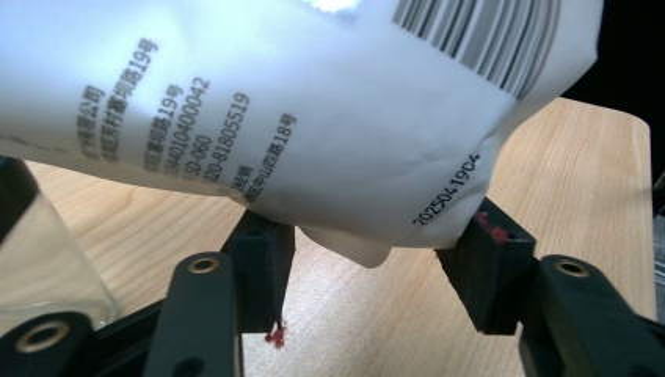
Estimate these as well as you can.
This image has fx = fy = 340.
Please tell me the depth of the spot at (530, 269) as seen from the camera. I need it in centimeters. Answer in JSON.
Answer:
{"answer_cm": 7.0}
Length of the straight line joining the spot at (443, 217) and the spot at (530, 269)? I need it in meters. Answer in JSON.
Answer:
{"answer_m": 0.021}
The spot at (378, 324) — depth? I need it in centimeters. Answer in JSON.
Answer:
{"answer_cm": 14.5}
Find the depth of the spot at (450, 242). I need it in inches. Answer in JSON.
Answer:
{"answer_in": 3.1}
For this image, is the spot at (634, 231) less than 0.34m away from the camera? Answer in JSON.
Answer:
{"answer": true}
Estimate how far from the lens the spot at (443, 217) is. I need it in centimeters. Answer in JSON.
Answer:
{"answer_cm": 7.0}
